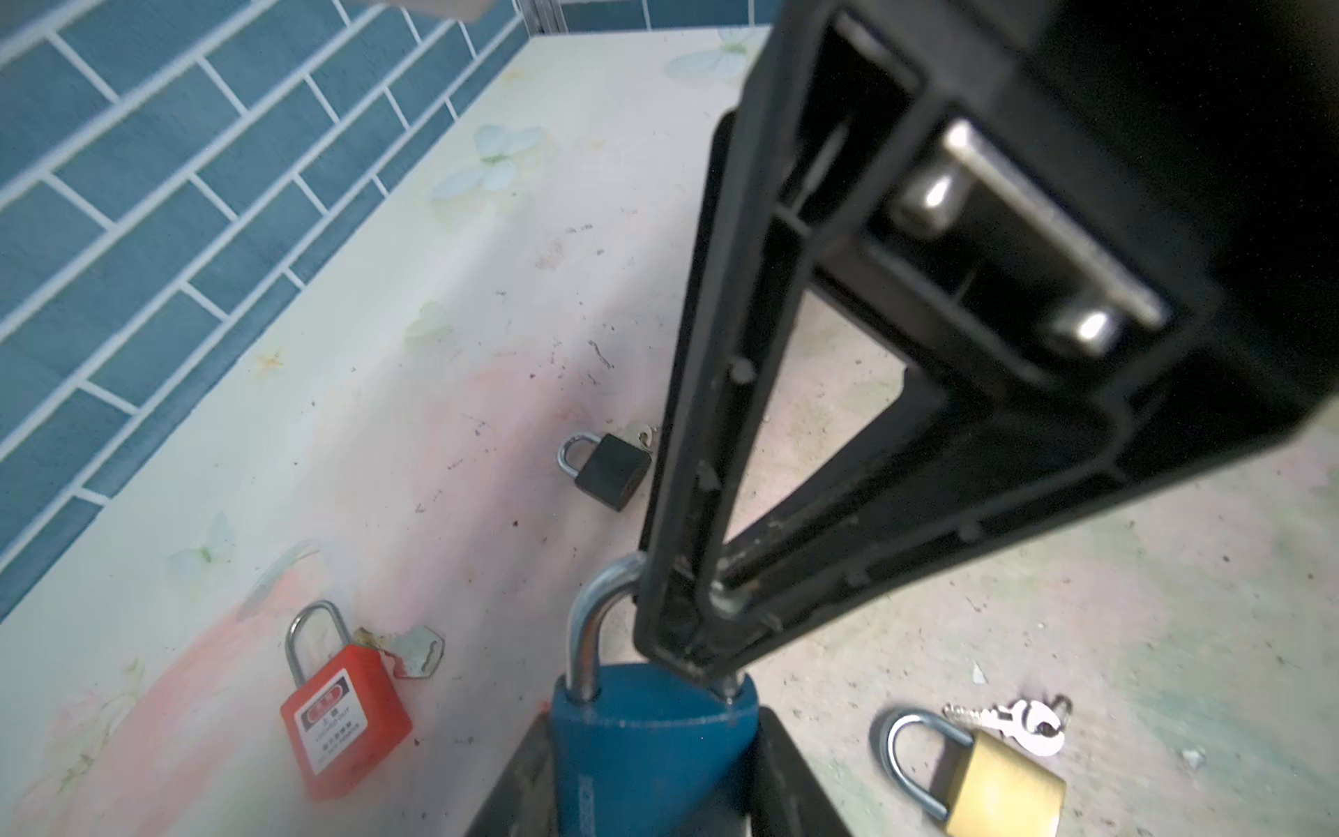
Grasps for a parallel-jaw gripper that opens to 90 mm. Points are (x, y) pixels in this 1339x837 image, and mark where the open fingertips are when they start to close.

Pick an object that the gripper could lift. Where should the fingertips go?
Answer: [[320, 649], [389, 817]]

